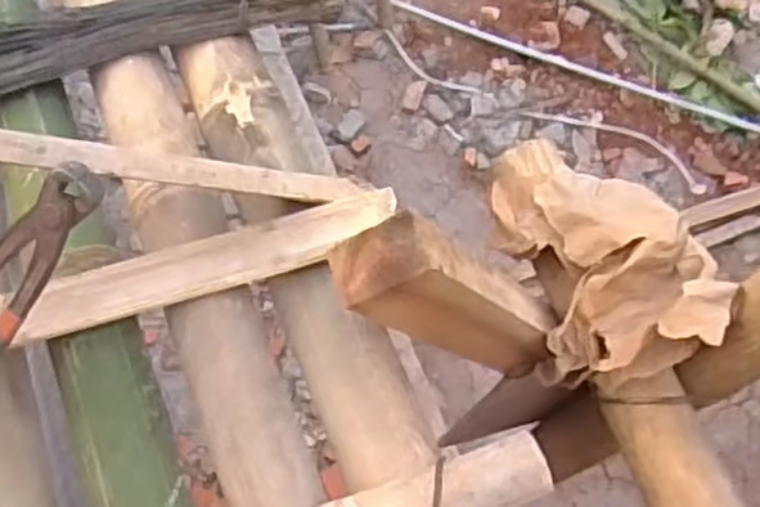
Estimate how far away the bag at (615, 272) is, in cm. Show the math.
Edge pixels: (496, 159), (721, 343)
Actual size ≈ 21.5 cm
Apparent size = √((721 - 496)² + (343 - 159)²) = 291 px
Focal length ≈ 890 px
Distance from the camera = focal length · actual size / apparent size = 890 · 21.5 / 291 = 65.8 cm
